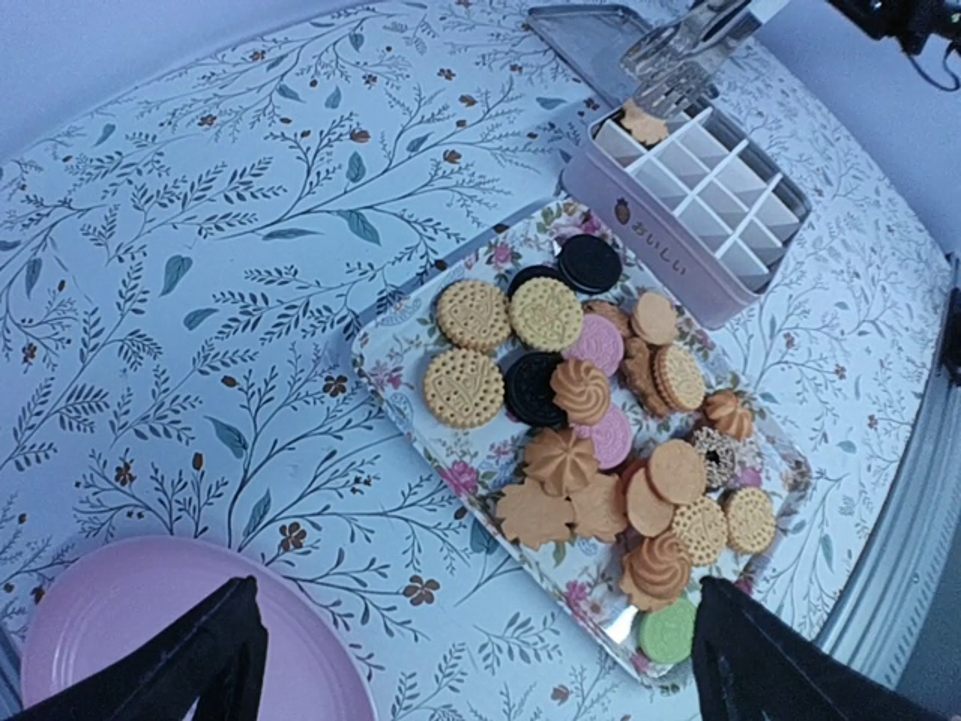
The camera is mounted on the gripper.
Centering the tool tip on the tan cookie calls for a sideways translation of 13.4 cm right.
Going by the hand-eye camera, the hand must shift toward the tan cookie up.
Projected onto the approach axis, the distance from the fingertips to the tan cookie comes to 34.8 cm.
